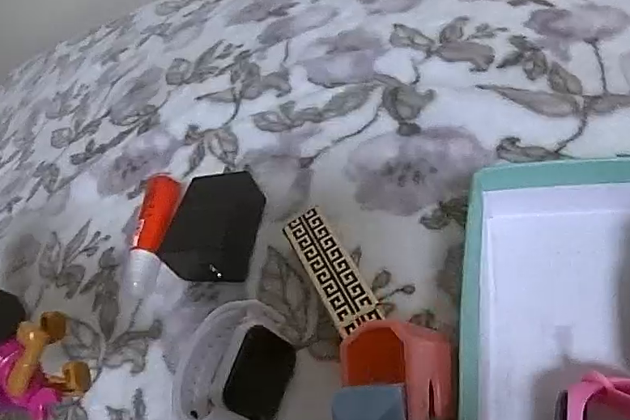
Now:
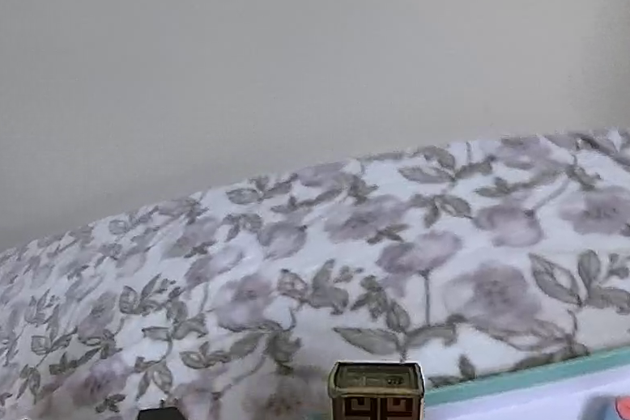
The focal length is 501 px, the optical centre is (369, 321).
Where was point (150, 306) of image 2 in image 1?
[208, 72]
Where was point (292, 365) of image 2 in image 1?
[421, 124]
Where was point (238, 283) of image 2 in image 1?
[333, 39]
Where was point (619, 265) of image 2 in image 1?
out of view
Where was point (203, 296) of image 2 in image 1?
[284, 54]
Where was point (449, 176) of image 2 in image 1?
out of view
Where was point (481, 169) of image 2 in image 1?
out of view
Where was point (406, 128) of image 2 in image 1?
out of view
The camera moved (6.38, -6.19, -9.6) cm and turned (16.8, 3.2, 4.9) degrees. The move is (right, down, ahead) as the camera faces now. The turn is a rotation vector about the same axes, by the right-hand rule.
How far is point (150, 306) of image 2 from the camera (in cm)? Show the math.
Match in image 1: (208, 72)
Lens distortion: too large to triangulate
Depth ≈ 47.3 cm
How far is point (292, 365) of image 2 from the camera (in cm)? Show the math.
Match in image 1: (421, 124)
Lens distortion: too large to triangulate
Depth ≈ 36.7 cm
